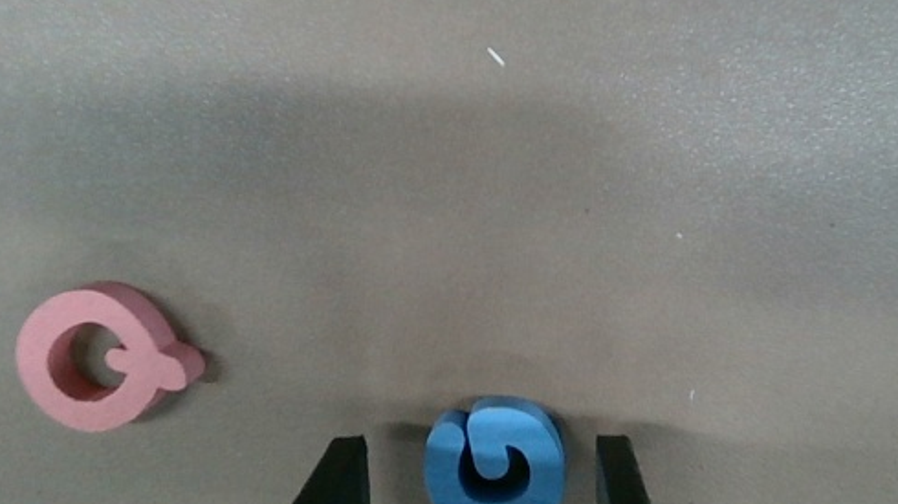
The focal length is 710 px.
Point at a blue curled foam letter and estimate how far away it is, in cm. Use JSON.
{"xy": [495, 468], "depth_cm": 15.6}
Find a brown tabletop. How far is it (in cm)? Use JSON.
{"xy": [669, 44], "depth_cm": 15.1}
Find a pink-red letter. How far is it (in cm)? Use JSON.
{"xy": [101, 356], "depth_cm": 16.5}
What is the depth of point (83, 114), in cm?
15.7
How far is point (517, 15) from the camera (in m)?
0.15
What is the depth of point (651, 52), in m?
0.15
